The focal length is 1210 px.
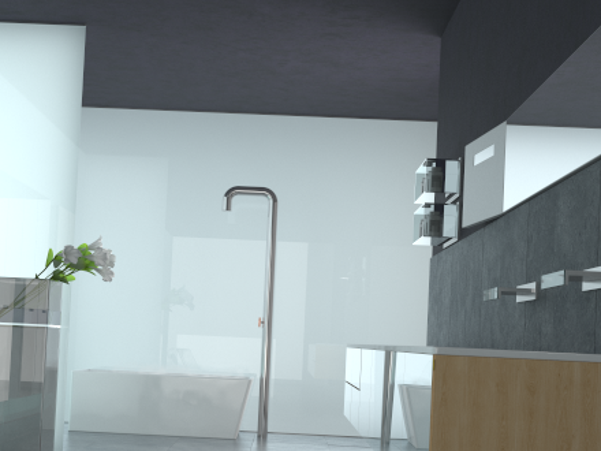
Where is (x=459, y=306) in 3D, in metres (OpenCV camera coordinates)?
(1.12, 0.57, 8.57)

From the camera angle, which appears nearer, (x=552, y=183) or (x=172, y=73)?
(x=552, y=183)

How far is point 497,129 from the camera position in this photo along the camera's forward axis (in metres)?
7.16

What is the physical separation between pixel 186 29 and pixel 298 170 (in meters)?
3.99

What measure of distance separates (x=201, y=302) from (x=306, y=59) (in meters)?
3.81

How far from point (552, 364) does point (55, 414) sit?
6830 millimetres

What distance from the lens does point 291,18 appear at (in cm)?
1026

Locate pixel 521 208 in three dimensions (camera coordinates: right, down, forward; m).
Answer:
(1.17, -0.09, 6.49)

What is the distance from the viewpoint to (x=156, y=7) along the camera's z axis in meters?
10.1

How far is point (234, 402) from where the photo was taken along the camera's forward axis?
512 inches

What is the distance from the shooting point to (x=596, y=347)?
4.78 metres

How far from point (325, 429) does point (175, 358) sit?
1959 mm

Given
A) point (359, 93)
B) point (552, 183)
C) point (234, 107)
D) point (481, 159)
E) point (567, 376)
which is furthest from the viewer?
point (234, 107)

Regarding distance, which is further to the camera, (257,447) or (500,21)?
(257,447)

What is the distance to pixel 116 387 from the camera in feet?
42.7

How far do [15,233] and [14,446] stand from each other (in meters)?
1.96

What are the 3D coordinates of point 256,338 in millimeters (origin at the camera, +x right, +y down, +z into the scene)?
(-527, 1334, 14264)

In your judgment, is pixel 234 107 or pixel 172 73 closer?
pixel 172 73

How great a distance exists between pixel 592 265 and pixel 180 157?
9927 mm

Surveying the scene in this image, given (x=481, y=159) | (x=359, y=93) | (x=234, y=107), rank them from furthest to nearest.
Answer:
1. (x=234, y=107)
2. (x=359, y=93)
3. (x=481, y=159)

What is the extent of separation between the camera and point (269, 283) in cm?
1357

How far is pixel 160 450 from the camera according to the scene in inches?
444

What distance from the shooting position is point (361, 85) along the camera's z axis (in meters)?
12.8
